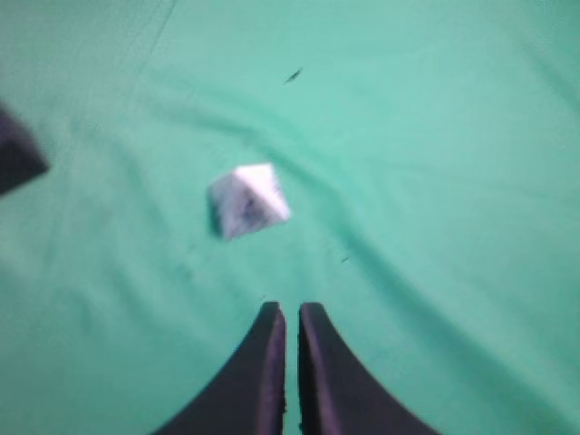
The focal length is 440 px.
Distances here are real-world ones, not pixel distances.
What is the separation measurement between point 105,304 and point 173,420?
1.079ft

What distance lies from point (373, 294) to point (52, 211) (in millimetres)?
292

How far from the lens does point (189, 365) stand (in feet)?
1.104

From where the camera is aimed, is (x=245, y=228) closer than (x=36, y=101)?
Yes

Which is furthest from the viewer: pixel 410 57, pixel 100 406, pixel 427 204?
pixel 410 57

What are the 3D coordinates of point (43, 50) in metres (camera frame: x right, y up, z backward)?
(-0.282, 0.171, -0.508)

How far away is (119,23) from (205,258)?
32.3 centimetres

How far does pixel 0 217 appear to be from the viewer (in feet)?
1.322

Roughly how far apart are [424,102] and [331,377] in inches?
15.62

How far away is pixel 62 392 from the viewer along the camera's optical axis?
0.336 metres

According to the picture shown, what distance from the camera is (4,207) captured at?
40.8 cm

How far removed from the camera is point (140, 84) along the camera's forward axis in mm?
472

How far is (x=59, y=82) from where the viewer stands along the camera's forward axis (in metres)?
0.480

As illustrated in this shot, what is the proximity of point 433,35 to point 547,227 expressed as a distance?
0.766 feet

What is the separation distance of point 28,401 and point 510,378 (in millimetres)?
353

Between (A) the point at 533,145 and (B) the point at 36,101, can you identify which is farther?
(B) the point at 36,101

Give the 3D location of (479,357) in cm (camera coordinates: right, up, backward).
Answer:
(13.6, -11.3, -32.5)

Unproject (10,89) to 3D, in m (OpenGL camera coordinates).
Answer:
(-0.302, 0.120, -0.481)

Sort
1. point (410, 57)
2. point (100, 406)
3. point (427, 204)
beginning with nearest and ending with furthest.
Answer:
1. point (100, 406)
2. point (427, 204)
3. point (410, 57)

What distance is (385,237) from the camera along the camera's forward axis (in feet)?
1.220

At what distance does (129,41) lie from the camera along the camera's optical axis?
1.660 feet

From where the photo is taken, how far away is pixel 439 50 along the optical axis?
1.528 ft
